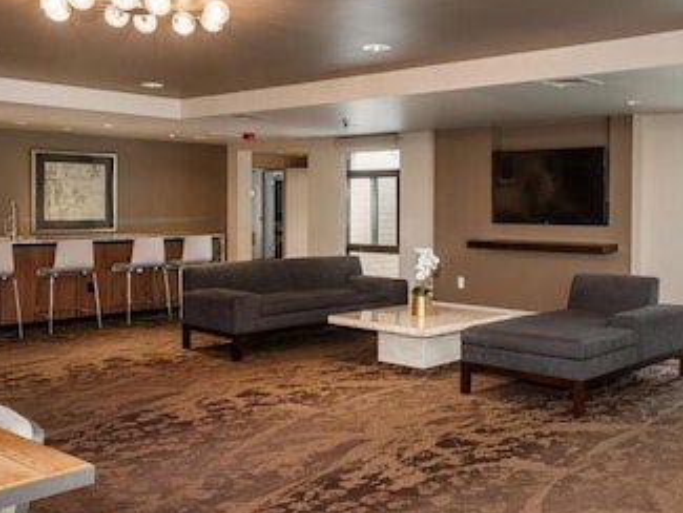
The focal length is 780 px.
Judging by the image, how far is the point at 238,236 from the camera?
12000 mm

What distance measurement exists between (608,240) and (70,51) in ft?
16.9

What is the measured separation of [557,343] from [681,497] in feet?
5.05

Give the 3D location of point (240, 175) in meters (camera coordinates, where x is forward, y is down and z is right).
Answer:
(12.03, -1.23, -1.48)

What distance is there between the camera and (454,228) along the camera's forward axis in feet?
30.1

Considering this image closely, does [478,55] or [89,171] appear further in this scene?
[89,171]

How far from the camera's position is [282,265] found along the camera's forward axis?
7916 mm

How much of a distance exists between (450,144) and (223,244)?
412 centimetres

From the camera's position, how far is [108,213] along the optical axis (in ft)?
36.4

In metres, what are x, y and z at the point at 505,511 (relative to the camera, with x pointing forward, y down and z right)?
(3.36, 1.11, 0.72)

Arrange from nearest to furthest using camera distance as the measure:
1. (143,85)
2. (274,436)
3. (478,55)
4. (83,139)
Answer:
(274,436)
(478,55)
(143,85)
(83,139)

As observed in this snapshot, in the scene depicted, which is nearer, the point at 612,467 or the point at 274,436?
the point at 612,467

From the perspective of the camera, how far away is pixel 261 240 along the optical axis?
46.0 ft

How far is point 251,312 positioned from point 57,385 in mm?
1558

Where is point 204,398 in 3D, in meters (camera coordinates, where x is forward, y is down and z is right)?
(5.52, 0.96, -0.90)

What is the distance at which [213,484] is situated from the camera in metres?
3.85

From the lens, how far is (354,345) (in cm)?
733

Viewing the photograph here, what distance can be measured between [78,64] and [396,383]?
11.7 ft

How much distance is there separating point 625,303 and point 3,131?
793 centimetres

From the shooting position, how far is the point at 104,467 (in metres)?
4.15

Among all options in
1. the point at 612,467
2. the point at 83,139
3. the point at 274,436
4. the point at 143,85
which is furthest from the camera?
the point at 83,139

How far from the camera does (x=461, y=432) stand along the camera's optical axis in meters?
4.53

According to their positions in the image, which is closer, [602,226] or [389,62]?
[389,62]
